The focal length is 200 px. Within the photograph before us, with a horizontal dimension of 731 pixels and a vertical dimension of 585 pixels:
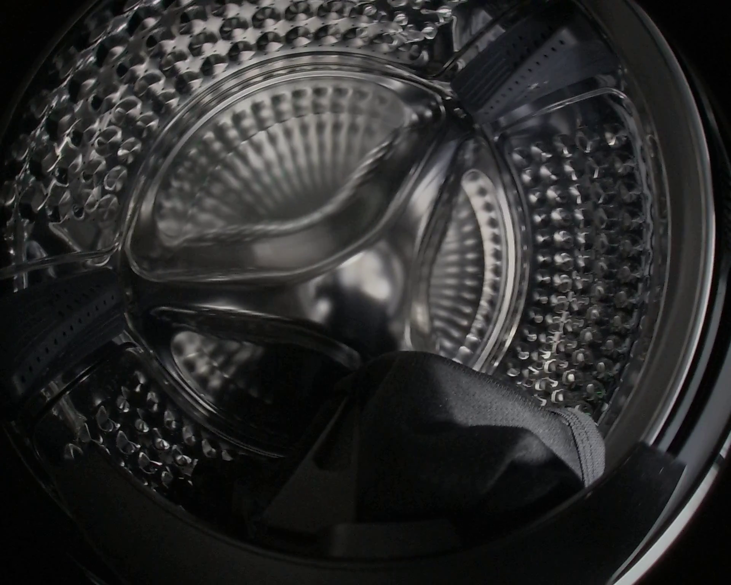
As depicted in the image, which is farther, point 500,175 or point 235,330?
point 500,175

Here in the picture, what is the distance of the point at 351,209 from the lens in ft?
0.48

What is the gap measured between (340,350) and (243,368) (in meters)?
0.12

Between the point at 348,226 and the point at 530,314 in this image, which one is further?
the point at 530,314

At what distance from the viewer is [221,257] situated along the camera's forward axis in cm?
14.2

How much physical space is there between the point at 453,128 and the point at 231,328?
0.32m

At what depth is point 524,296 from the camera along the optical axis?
0.24 meters

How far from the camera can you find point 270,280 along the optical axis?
0.15 metres

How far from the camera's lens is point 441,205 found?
17.6cm

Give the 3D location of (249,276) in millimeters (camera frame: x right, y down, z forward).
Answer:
(-94, -13, 148)

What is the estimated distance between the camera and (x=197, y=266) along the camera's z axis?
0.14m

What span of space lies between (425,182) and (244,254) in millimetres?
167

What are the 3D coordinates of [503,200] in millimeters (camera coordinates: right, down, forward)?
(195, -129, 226)

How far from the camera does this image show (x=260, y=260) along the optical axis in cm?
14.6

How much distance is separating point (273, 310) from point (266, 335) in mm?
26

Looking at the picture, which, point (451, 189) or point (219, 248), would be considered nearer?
point (219, 248)

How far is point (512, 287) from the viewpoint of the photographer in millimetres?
260
